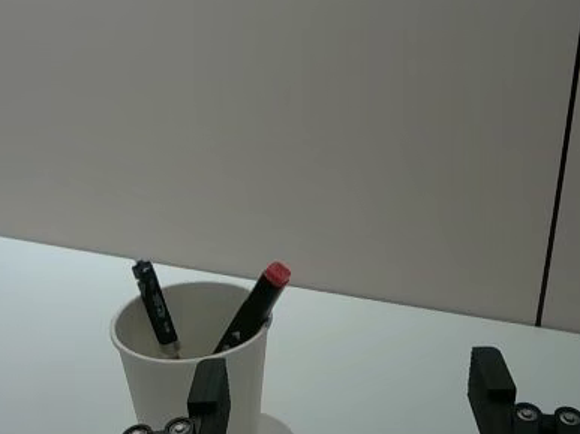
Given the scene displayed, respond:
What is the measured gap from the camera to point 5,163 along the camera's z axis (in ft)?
2.240

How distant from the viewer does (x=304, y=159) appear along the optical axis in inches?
21.46

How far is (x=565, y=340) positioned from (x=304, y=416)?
239 millimetres

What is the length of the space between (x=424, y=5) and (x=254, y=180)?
0.227 m

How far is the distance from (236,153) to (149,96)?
0.338ft

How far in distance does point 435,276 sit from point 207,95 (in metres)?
0.271

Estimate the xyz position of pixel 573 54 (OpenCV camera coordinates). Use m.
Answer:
(0.213, -0.123, 0.424)

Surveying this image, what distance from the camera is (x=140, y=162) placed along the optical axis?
61.7cm

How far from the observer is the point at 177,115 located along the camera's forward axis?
0.579 metres

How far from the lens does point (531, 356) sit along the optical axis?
476 millimetres

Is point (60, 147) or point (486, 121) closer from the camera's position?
point (486, 121)

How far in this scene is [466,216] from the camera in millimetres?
506

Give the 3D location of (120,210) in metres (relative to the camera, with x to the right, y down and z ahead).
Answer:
(-0.180, -0.008, 0.649)

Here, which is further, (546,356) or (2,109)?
(2,109)

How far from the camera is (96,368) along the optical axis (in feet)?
1.586

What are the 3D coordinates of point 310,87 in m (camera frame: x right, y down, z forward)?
(0.019, -0.114, 0.516)

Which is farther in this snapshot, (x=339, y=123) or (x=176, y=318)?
(x=339, y=123)

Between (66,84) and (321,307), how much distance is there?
13.48 inches

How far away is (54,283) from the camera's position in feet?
2.011

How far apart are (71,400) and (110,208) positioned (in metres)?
0.254

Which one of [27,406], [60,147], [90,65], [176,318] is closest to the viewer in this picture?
[176,318]

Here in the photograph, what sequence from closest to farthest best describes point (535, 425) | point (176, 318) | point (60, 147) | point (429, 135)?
1. point (535, 425)
2. point (176, 318)
3. point (429, 135)
4. point (60, 147)

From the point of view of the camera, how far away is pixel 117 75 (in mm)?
586
